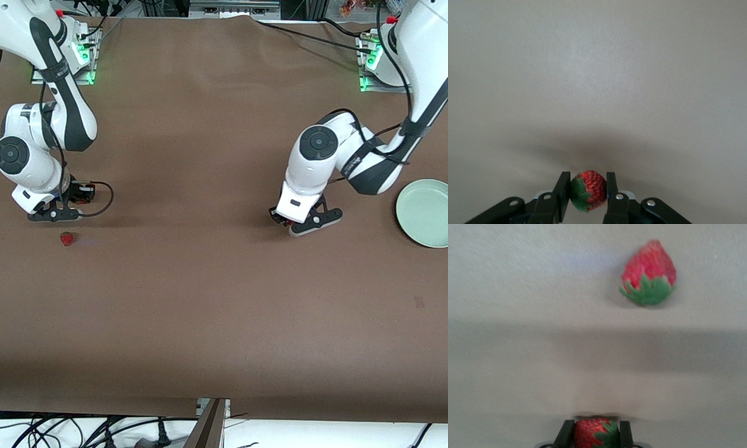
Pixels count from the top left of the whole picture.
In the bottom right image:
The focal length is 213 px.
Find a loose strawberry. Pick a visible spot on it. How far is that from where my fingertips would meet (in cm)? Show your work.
Where the fingertips would meet: pixel (598, 433), depth ≈ 16.4 cm
Loose strawberry: pixel (650, 273), depth ≈ 10.9 cm
Ahead = object depth - fingertip depth = 10.9 - 16.4 = -5.5 cm
Right of the fingertips ≈ 3.1 cm
Down from the fingertips ≈ -10.3 cm
Total distance = √(ahead² + right² + down²) = √((-5.5)² + 3.1² + (-10.3)²) = 12.1 cm
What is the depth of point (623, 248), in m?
0.132
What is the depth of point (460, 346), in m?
0.152
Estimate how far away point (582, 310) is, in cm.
14.3
